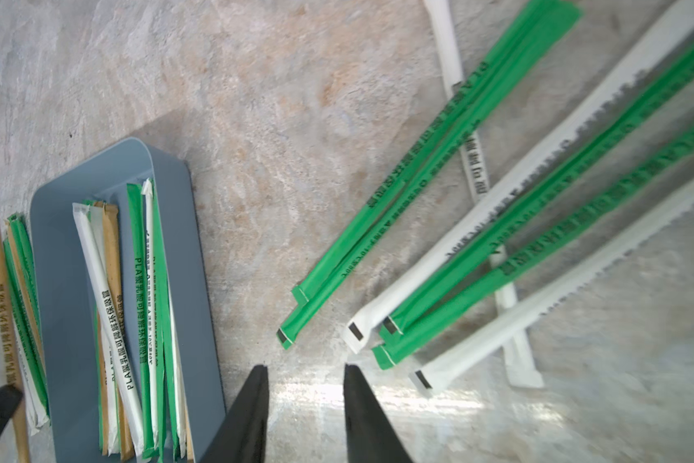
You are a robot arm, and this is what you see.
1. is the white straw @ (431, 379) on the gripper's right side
yep
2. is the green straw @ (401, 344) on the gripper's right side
yep
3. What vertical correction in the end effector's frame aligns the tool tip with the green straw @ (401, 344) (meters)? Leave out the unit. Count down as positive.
0.042
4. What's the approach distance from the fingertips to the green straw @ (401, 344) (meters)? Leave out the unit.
0.051
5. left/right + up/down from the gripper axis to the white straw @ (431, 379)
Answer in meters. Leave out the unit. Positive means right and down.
(0.066, 0.055)
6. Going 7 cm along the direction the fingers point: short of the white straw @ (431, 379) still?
nope
